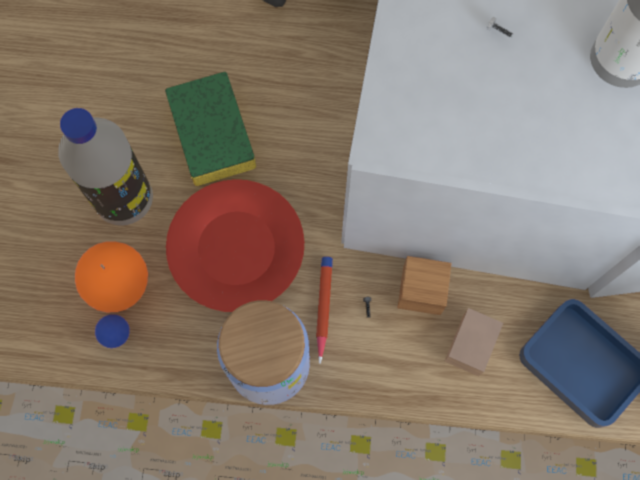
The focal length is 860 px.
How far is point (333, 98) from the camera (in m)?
0.995
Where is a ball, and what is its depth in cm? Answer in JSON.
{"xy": [112, 331], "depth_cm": 87.8}
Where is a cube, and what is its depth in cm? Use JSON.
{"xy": [424, 285], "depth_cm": 88.1}
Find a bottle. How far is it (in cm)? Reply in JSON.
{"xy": [104, 167], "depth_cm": 81.2}
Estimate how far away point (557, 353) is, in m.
0.904
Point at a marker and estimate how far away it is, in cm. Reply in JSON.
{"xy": [324, 304], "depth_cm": 91.0}
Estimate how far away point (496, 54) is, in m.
0.757
